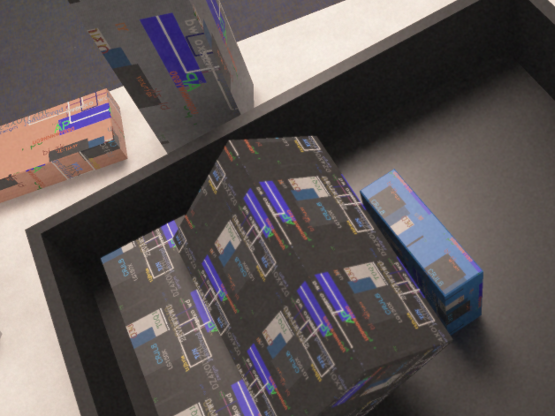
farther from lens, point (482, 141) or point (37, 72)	Point (37, 72)
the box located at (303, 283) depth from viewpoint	0.356 m
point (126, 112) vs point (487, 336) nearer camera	Point (487, 336)
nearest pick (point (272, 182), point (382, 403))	Point (272, 182)
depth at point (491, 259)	0.486 m
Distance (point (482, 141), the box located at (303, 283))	0.243 m
